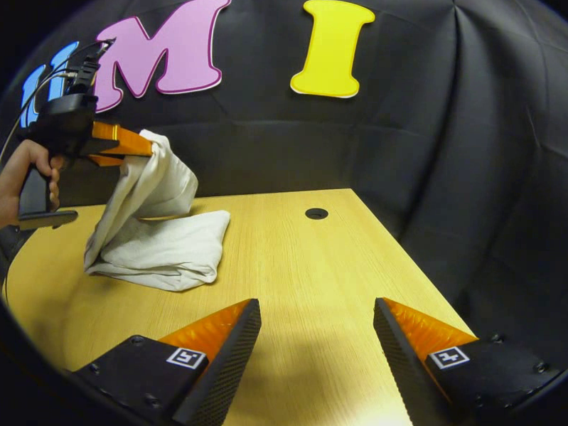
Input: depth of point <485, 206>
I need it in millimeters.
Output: Approximately 426 mm.
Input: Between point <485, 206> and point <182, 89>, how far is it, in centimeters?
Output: The distance is about 80.7 cm.
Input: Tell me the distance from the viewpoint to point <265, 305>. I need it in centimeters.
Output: I'd estimate 29.3 cm.
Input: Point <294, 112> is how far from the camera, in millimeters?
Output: Looks like 456 mm.
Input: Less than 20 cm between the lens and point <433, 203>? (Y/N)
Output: N
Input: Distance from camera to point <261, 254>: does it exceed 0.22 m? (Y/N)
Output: Y
